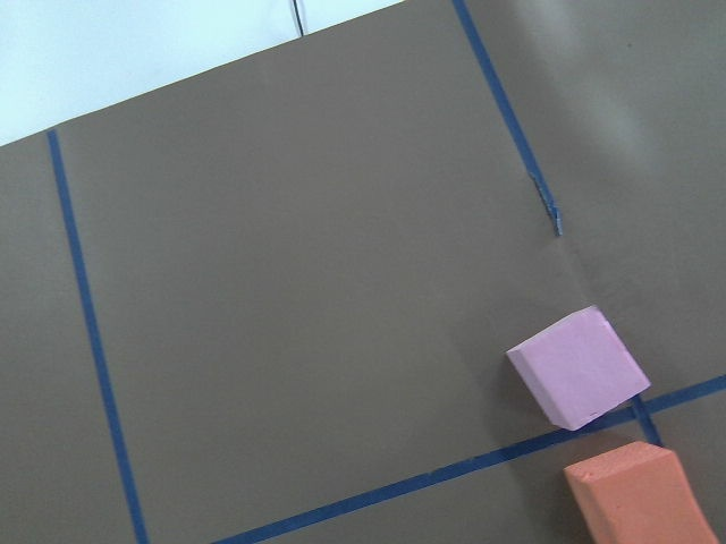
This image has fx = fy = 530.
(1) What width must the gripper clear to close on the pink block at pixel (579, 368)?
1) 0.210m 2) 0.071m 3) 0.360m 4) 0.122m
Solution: 2
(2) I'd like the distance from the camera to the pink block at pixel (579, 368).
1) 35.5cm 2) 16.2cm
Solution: 1
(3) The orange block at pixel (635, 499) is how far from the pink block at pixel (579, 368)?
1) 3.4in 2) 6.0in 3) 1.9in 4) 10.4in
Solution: 1
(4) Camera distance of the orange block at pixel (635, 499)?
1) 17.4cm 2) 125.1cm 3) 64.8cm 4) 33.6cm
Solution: 4
